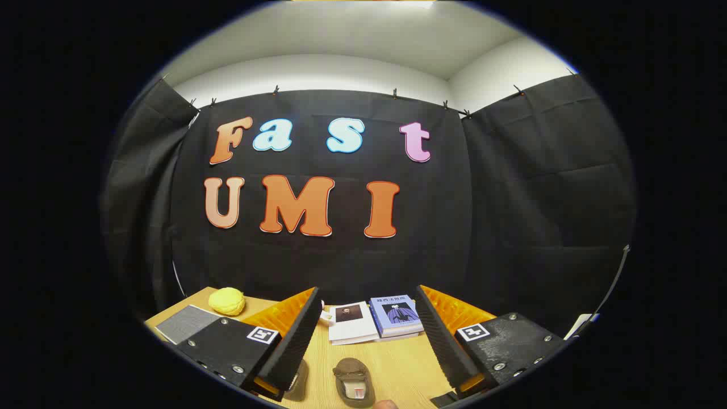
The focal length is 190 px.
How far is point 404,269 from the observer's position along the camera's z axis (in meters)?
0.884

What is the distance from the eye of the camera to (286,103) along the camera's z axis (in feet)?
2.755

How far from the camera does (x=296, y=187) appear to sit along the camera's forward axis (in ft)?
2.697

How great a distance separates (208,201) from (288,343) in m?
1.095

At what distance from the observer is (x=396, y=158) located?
2.978ft

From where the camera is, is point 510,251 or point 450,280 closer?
point 510,251

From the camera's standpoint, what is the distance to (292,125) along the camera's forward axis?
2.745ft

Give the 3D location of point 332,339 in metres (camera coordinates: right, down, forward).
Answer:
(-0.110, 0.450, 0.436)

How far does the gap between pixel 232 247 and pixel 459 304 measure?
1.013m

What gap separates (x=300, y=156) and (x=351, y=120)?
1.145 ft

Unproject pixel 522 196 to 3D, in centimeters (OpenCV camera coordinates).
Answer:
(73.4, -8.6, 66.1)

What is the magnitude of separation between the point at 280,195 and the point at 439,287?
0.997 m

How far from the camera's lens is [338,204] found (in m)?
0.848

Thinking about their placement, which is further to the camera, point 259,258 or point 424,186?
point 424,186

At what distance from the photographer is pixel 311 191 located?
828 mm

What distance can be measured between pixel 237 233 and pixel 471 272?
127.4cm

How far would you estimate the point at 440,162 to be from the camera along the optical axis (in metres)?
0.949

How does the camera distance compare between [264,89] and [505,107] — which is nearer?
[505,107]

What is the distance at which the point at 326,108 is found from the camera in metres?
0.870

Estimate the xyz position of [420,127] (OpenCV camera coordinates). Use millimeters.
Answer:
(300, -561, 947)

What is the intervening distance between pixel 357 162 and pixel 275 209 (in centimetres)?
47.0
